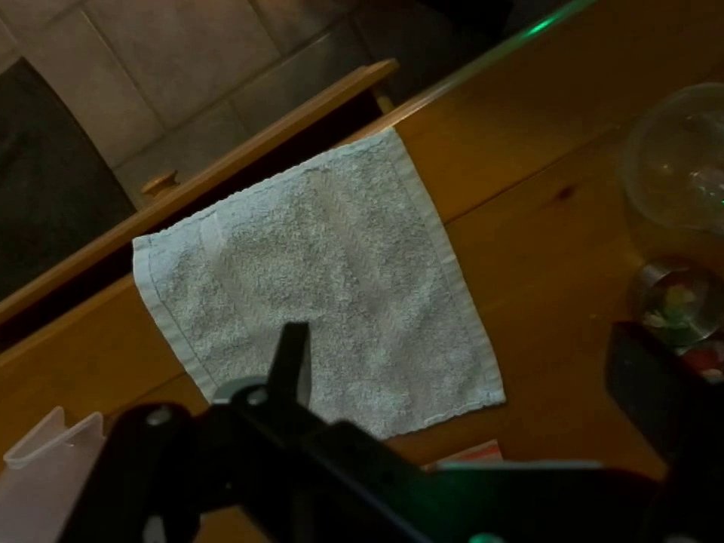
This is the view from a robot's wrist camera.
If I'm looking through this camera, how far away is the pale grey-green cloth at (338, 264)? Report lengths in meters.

~0.411 meters

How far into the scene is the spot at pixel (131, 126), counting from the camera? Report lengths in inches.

~49.3 inches

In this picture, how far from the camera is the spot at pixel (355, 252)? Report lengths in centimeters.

~41.3 centimeters

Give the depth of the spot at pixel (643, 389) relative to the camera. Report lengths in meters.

~0.141 meters

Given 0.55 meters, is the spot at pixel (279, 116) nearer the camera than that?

Nope

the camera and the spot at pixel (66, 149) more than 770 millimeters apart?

Yep

